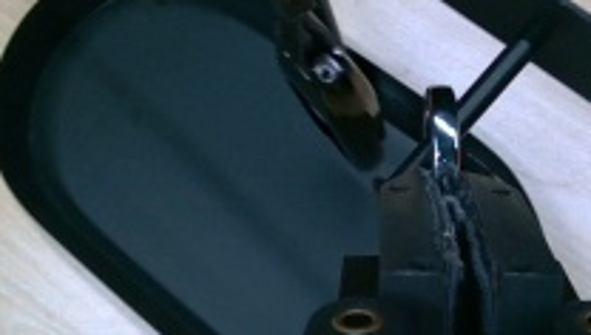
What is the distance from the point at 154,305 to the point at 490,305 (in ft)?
0.836

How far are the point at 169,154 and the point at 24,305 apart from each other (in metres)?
0.104

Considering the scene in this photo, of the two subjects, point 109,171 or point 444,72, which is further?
point 109,171

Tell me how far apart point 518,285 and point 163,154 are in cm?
27.4

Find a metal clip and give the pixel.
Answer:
(441, 132)

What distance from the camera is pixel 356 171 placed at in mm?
303

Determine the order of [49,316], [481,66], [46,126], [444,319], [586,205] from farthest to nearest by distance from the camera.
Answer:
1. [46,126]
2. [49,316]
3. [481,66]
4. [586,205]
5. [444,319]

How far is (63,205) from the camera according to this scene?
0.337 metres

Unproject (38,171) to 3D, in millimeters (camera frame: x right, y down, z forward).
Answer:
(-130, 3, 344)

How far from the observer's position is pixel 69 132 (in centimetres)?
34.8

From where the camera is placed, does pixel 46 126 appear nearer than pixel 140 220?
No

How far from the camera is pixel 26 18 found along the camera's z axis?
338 millimetres

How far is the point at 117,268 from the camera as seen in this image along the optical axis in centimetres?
32.1

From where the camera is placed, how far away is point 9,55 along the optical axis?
338mm

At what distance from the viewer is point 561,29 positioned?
101 millimetres

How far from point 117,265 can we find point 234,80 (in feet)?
0.360

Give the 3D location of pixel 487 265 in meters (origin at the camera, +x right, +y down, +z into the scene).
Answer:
(0.026, 0.013, 0.080)

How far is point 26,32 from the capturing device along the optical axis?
342 mm
